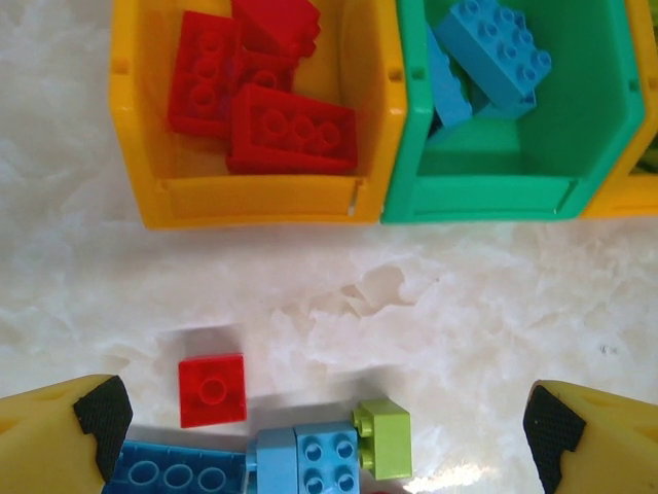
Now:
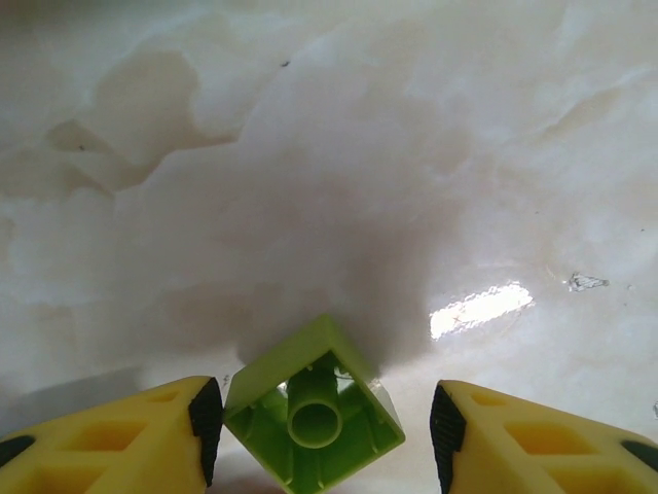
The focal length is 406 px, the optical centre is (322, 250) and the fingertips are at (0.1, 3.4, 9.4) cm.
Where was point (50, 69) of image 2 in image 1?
[350, 264]
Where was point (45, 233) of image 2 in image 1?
[327, 328]
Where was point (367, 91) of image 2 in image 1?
[466, 296]
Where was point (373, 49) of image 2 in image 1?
[469, 281]
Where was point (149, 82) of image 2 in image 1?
[386, 276]
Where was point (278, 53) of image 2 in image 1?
[434, 275]
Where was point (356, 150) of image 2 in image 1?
[458, 318]
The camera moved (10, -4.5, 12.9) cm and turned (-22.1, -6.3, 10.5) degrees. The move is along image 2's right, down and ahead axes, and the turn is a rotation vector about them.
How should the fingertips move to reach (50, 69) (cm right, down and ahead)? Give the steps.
In image 1: (350, 264)
Lens distortion: small
With the camera's turn undone = (350, 264) rotated by (22.1, 6.3, -10.5) degrees = (386, 91)
Shift in x = 386 - 50 = 336 px
Pixels from centre = 386 - 322 = 64 px
Depth = (focal length * move right - pixels from centre * move ahead) / shift = (406 * 10 - 64 * 12.9) / 336 = (4060 - 825.6) / 336 = 3234.4 / 336 = 9.6 cm
Right of the camera = (x - centre x) * depth / focal length = (50 - 322) * 9.6 / 406 = -6.4 cm
Down from the camera = (y - centre y) * depth / focal length = (69 - 250) * 9.6 / 406 = -4.3 cm
Offset = (right, down, depth) - fingertips = (-6.4, -4.3, 9.6) - (0.1, 3.4, 9.4) = (-6.5, -7.7, 0.2) cm
Between the fingers? no
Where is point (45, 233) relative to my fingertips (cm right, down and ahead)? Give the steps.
In image 1: (327, 328)
Lens distortion: small
With the camera's turn undone = (327, 328) rotated by (22.1, 6.3, -10.5) degrees = (372, 164)
Shift in x = 372 - 45 = 327 px
Pixels from centre = 372 - 322 = 50 px
Depth = (focal length * move right - pixels from centre * move ahead) / shift = (406 * 10 - 50 * 12.9) / 327 = (4060 - 645) / 327 = 3415 / 327 = 10.4 cm
Right of the camera = (x - centre x) * depth / focal length = (45 - 322) * 10.4 / 406 = -7.1 cm
Down from the camera = (y - centre y) * depth / focal length = (233 - 250) * 10.4 / 406 = -0.4 cm
Offset = (right, down, depth) - fingertips = (-7.1, -0.4, 10.4) - (0.1, 3.4, 9.4) = (-7.2, -3.8, 1.0) cm
Between the fingers? no
